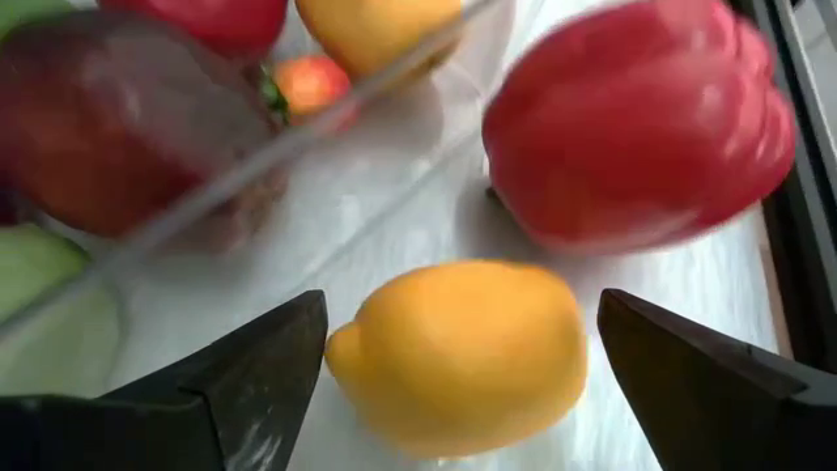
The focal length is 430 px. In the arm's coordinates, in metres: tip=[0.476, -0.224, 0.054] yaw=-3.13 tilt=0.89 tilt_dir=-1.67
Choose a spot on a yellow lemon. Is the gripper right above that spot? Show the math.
Yellow lemon: at (457, 353)
Going straight down, the gripper lands at: (464, 309)
Gap right in the image ≈ -0.005 m
Gap up in the image ≈ -0.014 m
Image right, in the arm's axes = (cos(yaw), sin(yaw)) = (cos(-3.13), sin(-3.13)) = (-1.000, -0.012)
Image up, in the arm's axes = (-sin(yaw), cos(yaw)) = (0.012, -1.000)
Move = gap right × image right + gap up × image up = -0.005 × (-1.000, -0.012) + (-0.014) × (0.012, -1.000) = (0.005, 0.014) m
Goal = tip + move = (0.476, -0.224) + (0.005, 0.014) = (0.481, -0.210) m
Length of the move = √(0.005² + 0.014²) = 0.015 m
Lined up (within 0.02 m)? 0.015 < 0.02, so yes
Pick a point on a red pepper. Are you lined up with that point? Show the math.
Red pepper: at (640, 124)
Going straight down, the gripper lands at: (464, 309)
Gap right in the image ≈ 0.040 m
Gap up in the image ≈ 0.042 m
Image right, in the arm's axes = (cos(yaw), sin(yaw)) = (cos(-3.13), sin(-3.13)) = (-1.000, -0.012)
Image up, in the arm's axes = (-sin(yaw), cos(yaw)) = (0.012, -1.000)
Move = gap right × image right + gap up × image up = 0.040 × (-1.000, -0.012) + 0.042 × (0.012, -1.000) = (-0.039, -0.042) m
Goal = tip + move = (0.476, -0.224) + (-0.039, -0.042) = (0.437, -0.266) m
Length of the move = √((-0.039)² + (-0.042)²) = 0.057 m
Lined up (within 0.02 m)? 0.057 ≥ 0.02, so no
